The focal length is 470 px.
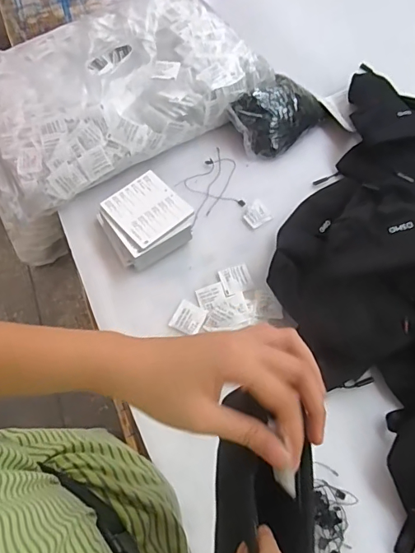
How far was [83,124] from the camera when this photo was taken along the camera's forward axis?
684 mm

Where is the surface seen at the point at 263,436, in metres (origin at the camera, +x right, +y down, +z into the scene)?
(0.034, 0.097, 0.292)

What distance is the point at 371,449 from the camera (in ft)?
1.81

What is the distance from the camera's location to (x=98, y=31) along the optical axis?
30.59 inches

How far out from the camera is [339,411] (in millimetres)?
566

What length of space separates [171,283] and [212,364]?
37.7 centimetres

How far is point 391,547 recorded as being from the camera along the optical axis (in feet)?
1.66

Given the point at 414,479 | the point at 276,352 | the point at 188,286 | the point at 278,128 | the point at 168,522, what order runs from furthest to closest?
the point at 278,128, the point at 188,286, the point at 414,479, the point at 168,522, the point at 276,352

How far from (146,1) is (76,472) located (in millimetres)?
768

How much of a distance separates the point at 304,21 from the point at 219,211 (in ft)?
1.95

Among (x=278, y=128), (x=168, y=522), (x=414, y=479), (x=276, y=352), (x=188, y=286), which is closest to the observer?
(x=276, y=352)

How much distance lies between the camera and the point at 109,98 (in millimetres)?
685

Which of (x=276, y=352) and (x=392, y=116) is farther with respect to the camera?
(x=392, y=116)

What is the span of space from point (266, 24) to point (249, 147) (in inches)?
18.20

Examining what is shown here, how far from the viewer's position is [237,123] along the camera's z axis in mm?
735

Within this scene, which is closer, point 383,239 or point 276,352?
point 276,352

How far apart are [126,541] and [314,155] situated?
0.60 metres

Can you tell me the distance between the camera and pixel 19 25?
0.94 meters

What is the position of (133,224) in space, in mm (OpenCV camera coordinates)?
(-100, -72, 645)

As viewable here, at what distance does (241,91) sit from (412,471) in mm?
559

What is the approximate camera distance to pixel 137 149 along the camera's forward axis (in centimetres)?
69.8

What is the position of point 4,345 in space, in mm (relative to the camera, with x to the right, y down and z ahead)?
(-141, 47, 332)

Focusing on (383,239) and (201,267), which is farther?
(201,267)
